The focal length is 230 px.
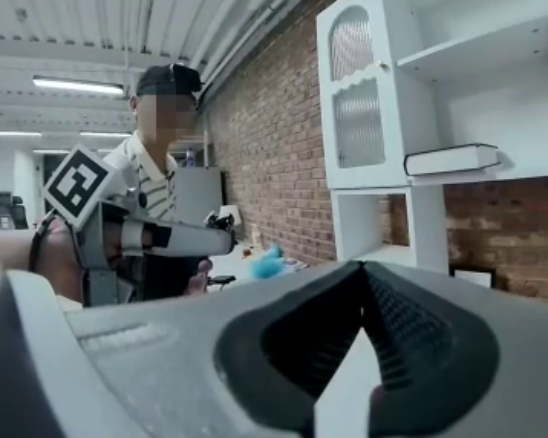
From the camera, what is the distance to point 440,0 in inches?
15.99

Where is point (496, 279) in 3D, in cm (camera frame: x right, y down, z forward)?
(70.3, 26.5, 56.2)

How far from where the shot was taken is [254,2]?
3.983ft

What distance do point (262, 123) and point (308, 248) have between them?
103.4 cm

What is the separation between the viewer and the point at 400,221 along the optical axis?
2.830 ft

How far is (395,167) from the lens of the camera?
503 mm

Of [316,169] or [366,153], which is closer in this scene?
[366,153]

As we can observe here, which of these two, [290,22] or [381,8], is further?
[290,22]

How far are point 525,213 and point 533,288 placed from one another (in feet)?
0.860

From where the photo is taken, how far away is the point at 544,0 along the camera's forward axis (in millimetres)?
99

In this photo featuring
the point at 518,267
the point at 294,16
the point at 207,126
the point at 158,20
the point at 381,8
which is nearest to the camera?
the point at 381,8

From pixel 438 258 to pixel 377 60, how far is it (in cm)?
61.5

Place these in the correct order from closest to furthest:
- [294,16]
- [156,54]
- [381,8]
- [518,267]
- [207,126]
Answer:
[381,8], [518,267], [294,16], [156,54], [207,126]

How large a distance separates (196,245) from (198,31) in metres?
2.910

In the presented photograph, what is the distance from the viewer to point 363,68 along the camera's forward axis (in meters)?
0.525

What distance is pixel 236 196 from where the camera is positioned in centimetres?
245.6

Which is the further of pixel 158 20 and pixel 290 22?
pixel 158 20

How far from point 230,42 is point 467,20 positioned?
1.926 metres

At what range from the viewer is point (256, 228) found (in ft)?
6.884

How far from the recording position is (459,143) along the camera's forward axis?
0.523 m

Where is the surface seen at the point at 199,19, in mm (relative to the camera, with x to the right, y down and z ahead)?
(-940, -1918, 1911)

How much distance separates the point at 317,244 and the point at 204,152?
2374 millimetres

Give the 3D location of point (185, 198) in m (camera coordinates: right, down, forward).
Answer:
(-0.904, -0.182, 2.495)
